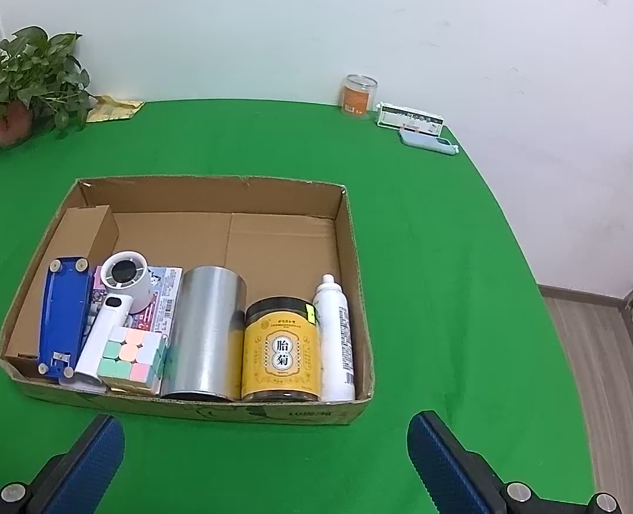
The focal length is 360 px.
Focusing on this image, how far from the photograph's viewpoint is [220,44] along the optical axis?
0.97 meters

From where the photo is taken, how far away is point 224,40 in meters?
0.96

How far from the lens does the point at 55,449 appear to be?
1.051 ft

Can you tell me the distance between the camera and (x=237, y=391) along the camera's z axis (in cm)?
38.8

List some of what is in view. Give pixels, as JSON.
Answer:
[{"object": "box", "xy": [204, 412]}]

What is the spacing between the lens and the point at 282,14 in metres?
0.91

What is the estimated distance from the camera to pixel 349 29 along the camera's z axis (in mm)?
943

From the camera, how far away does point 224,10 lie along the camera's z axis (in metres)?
0.89
